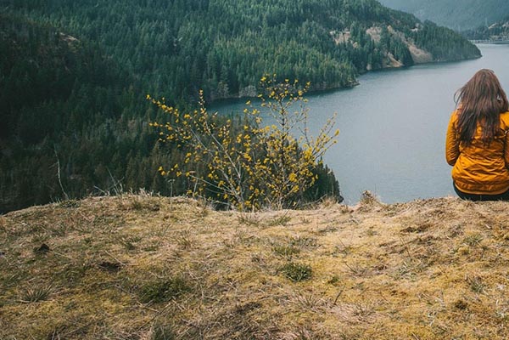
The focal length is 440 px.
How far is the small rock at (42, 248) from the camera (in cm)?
538.7
